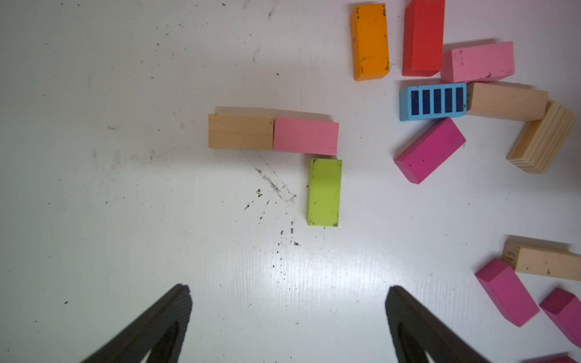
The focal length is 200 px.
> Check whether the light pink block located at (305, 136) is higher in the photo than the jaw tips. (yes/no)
Yes
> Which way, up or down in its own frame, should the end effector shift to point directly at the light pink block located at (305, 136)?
Up
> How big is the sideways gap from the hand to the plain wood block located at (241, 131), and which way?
0.044 m to the left
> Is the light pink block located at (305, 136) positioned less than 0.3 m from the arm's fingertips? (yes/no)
Yes
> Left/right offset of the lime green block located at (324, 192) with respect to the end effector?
0.033 m to the right
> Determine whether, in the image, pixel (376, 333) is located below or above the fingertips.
Below
